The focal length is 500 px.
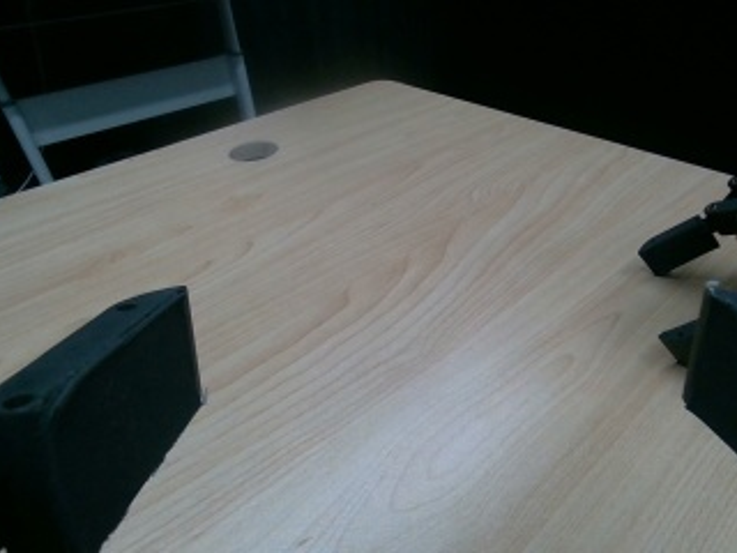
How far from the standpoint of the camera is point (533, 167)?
0.448 metres

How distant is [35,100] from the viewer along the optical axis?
1.542 m

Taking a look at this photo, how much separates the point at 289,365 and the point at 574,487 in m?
0.153

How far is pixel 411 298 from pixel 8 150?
1882 millimetres

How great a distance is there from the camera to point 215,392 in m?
0.264

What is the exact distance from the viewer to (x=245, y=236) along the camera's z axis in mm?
384

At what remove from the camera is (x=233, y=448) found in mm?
236

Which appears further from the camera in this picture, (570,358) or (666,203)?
(666,203)

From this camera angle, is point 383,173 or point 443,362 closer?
point 443,362

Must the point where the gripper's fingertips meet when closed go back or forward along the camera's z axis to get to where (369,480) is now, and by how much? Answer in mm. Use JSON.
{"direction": "forward", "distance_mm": 105}

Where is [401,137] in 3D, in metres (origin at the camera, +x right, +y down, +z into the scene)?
(0.035, -0.146, 0.521)

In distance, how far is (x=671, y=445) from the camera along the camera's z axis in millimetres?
218

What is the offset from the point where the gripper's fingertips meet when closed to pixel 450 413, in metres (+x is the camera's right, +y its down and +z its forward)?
(0.025, 0.059, 0.129)

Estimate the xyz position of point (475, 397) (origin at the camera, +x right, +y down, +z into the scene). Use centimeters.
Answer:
(5.4, 6.1, 24.8)

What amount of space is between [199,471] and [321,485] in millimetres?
57

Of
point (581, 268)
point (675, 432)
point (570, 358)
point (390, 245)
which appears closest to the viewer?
point (675, 432)

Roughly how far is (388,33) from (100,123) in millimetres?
1429

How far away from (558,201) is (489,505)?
26.7cm

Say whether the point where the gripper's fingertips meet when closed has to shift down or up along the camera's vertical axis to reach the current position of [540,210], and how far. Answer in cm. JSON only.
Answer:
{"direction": "up", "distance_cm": 5.9}

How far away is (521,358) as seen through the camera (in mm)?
266

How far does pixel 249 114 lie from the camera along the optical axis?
196.3 cm

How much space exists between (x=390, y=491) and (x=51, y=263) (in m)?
0.304

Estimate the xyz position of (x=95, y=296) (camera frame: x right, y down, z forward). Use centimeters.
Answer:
(-18.0, 1.3, 33.8)

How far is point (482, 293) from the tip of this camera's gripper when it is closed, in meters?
0.206

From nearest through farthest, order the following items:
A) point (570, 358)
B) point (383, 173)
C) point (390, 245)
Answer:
1. point (570, 358)
2. point (390, 245)
3. point (383, 173)

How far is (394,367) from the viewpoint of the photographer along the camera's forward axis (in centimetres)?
26.8

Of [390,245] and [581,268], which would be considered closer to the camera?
[581,268]
